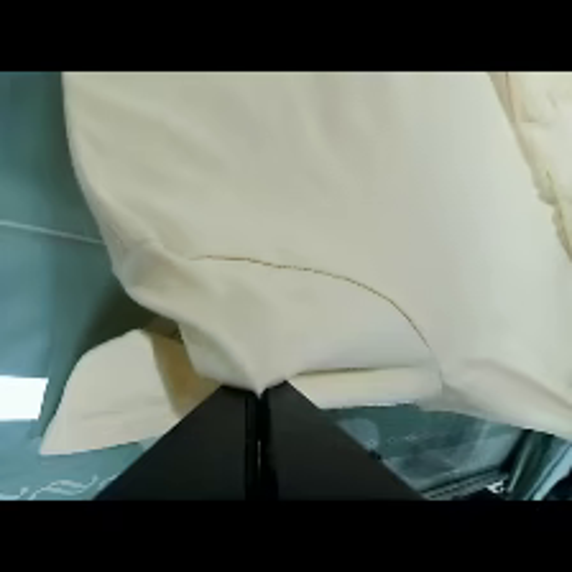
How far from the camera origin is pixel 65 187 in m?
0.20

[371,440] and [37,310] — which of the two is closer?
[37,310]

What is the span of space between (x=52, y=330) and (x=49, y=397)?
2.9 centimetres

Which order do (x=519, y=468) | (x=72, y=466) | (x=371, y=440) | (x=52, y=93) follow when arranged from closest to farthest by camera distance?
(x=52, y=93), (x=72, y=466), (x=371, y=440), (x=519, y=468)

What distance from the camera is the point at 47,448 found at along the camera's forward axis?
0.23 metres

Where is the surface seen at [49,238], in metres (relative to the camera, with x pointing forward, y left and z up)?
(0.203, 0.072, 0.019)

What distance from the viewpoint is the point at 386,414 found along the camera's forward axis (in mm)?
460

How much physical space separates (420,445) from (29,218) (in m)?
0.43

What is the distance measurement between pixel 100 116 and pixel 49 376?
96 millimetres

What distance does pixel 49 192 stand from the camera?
19.6cm

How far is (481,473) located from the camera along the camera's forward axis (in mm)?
737

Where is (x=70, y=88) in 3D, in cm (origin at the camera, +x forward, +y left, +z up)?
(18.6, 5.9, 6.3)

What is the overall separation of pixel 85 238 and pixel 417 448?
16.13 inches

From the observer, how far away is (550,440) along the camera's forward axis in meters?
0.83

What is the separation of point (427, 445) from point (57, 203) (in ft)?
1.47

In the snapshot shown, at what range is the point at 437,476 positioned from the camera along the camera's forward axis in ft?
2.03

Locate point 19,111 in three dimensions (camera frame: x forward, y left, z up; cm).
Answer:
(17.8, 7.2, 5.4)

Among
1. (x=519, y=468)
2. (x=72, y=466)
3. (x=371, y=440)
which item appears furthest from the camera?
(x=519, y=468)

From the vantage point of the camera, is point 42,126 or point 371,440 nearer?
point 42,126

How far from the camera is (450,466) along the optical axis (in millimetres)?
634

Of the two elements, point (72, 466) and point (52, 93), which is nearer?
point (52, 93)

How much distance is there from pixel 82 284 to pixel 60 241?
0.067 ft

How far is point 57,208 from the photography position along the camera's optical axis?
0.20 meters
